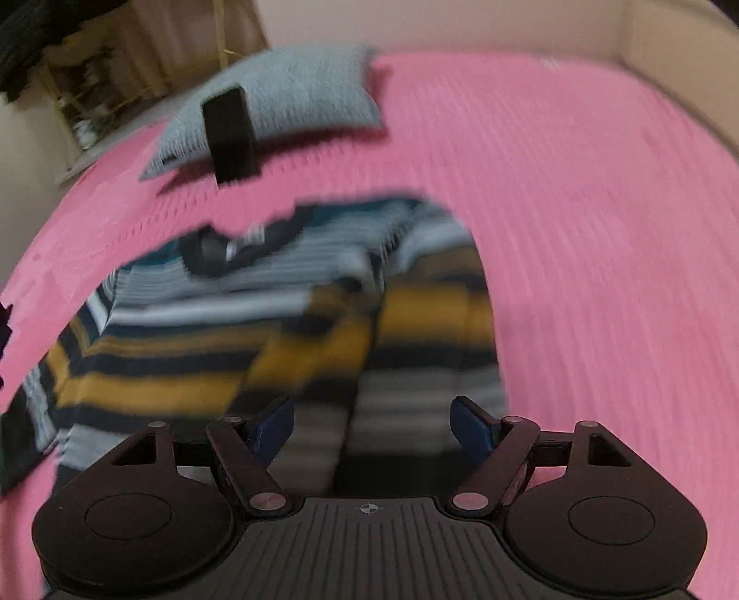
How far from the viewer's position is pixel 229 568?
3.9 centimetres

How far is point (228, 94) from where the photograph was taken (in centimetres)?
37.2

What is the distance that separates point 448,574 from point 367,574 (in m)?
0.012

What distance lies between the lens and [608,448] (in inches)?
2.71

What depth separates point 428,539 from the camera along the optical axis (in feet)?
0.161

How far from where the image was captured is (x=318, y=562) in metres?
0.043

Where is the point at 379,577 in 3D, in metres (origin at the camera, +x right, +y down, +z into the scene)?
(0.002, 0.037, 0.040)

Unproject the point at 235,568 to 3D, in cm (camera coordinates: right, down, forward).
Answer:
(-2.0, 3.7, 4.0)

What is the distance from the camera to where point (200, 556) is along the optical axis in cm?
4.0

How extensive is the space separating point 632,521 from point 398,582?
0.146 ft

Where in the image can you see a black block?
(228, 136)

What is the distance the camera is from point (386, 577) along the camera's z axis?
0.040 m

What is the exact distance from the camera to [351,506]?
0.184ft

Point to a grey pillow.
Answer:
[286,101]

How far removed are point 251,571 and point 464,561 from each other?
0.032m

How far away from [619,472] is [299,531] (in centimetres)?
6.7
